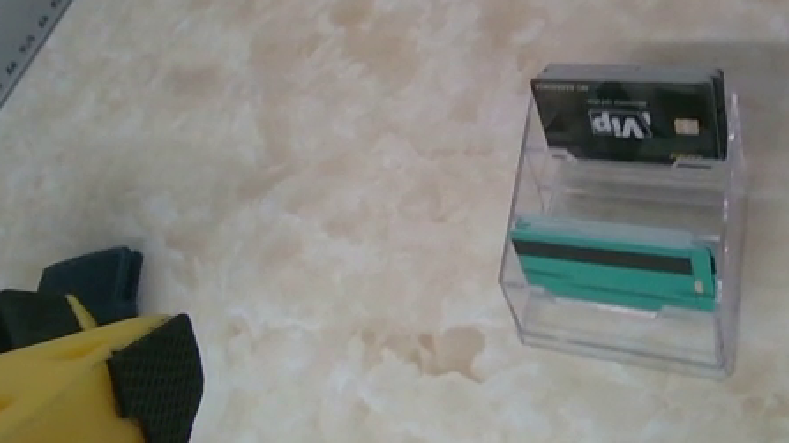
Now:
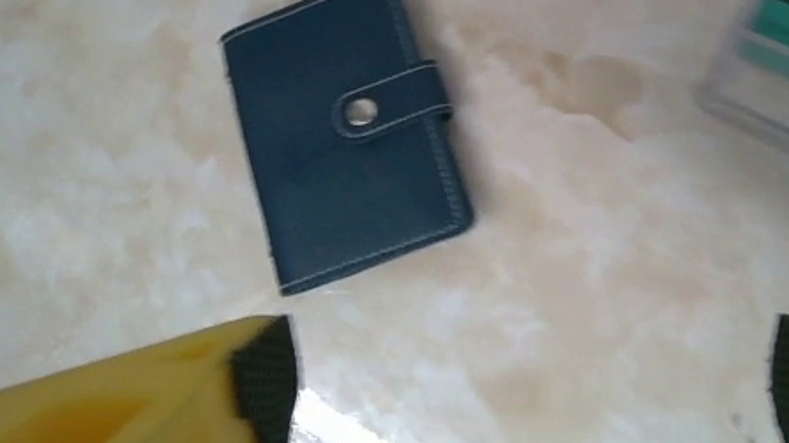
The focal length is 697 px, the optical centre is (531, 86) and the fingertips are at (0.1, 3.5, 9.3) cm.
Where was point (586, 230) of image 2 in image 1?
out of view
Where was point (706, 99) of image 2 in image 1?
[524, 336]
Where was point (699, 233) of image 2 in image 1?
[540, 439]
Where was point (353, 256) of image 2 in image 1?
out of view
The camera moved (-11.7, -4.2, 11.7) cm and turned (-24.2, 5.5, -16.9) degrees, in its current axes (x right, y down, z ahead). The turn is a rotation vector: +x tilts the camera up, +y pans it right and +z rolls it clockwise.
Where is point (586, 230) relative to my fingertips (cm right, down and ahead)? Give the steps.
In image 1: out of view, so can't triangulate
Estimated depth ≈ 25.3 cm
Right of the camera = (x - centre x) · depth / focal length = (586 - 531) · 25.3 / 697 = 2.0 cm
Down from the camera = (y - centre y) · depth / focal length = (230 - 86) · 25.3 / 697 = 5.2 cm
Offset = (right, down, depth) - fingertips = (2.0, 5.2, 25.3) - (0.1, 3.5, 9.3) = (1.9, 1.7, 16.0) cm
If I closed now, would that point be between the fingertips? no
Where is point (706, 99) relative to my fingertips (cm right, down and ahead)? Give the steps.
In image 1: (524, 336)
Lens distortion: small
Corrected for the turn = (524, 336) rotated by (24.2, -5.5, 16.9) degrees = (432, 14)
Parallax in x = 432 - 706 = -274 px
Pixels from centre = 432 - 531 = -99 px
Depth = (focal length · move right - pixels from centre · move ahead) / parallax = (697 · (-11.7) - (-99) · 11.7) / (-274) = (-8154.9 - (-1158.3)) / (-274) = -6996.6 / (-274) = 25.5 cm
Right of the camera = (x - centre x) · depth / focal length = (706 - 531) · 25.5 / 697 = 6.4 cm
Down from the camera = (y - centre y) · depth / focal length = (99 - 86) · 25.5 / 697 = 0.5 cm
Offset = (right, down, depth) - fingertips = (6.4, 0.5, 25.5) - (0.1, 3.5, 9.3) = (6.3, -3.0, 16.2) cm
If I closed now, would that point be between the fingertips? no
